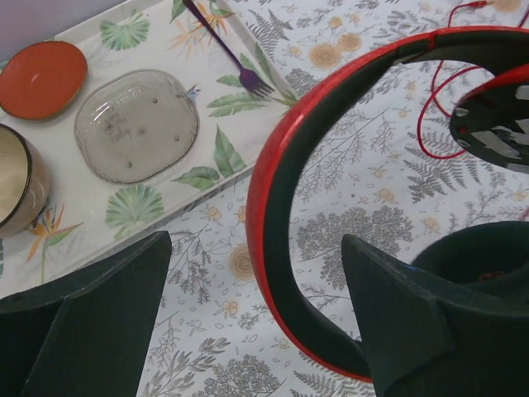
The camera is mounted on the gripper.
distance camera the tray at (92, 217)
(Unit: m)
0.383 metres
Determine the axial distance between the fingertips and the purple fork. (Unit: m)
0.310 metres
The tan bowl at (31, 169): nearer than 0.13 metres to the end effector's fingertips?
no
